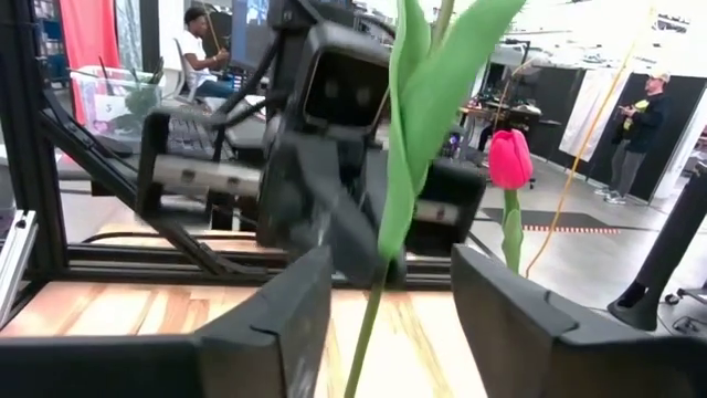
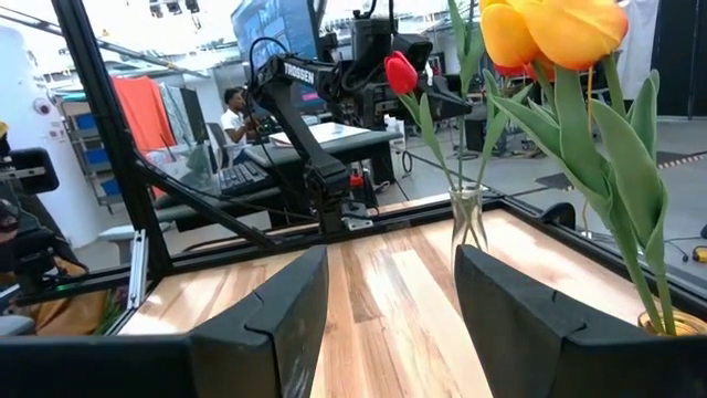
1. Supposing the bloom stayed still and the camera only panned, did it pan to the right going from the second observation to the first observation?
no
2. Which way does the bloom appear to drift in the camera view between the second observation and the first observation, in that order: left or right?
right
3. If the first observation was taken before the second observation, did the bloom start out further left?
no
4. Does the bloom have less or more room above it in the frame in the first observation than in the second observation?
more
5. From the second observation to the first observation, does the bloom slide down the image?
yes
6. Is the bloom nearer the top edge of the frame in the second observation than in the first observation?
yes
